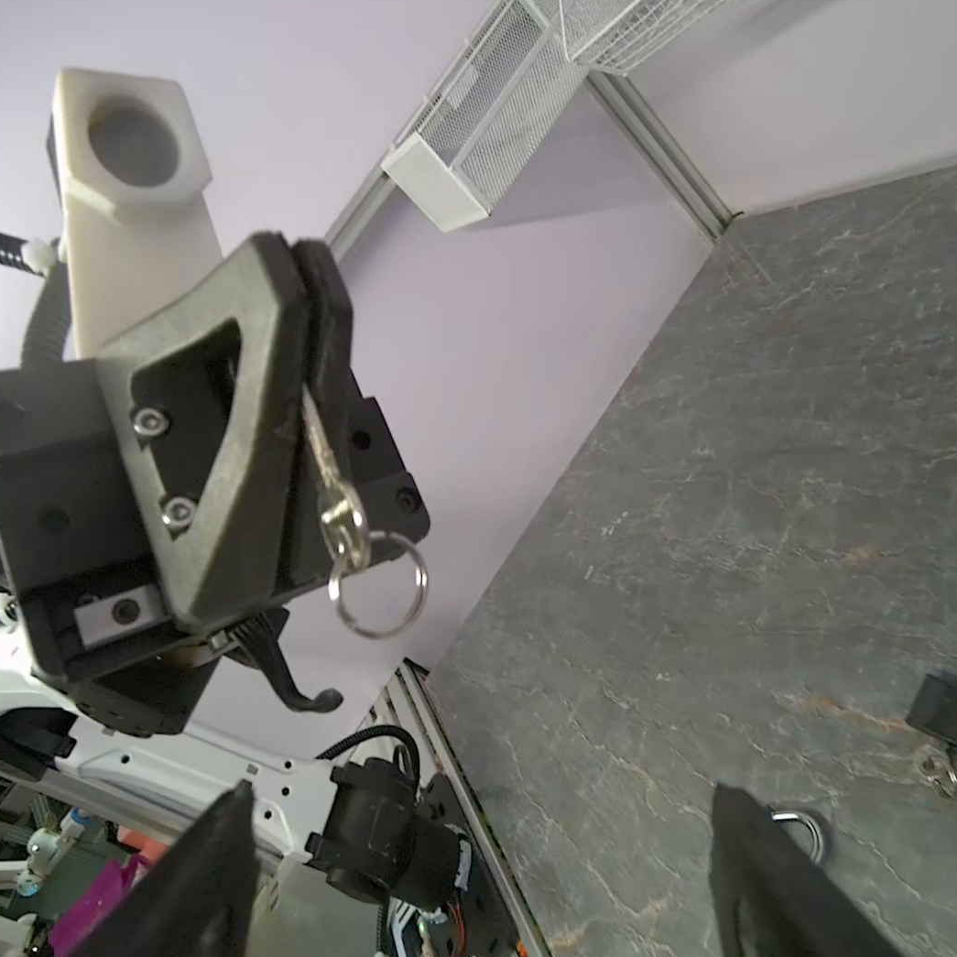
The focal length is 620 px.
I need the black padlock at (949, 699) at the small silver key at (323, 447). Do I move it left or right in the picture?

Left

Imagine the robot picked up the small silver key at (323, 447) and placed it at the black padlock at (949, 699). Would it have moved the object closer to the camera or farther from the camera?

Farther

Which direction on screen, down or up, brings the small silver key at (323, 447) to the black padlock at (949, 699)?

Down

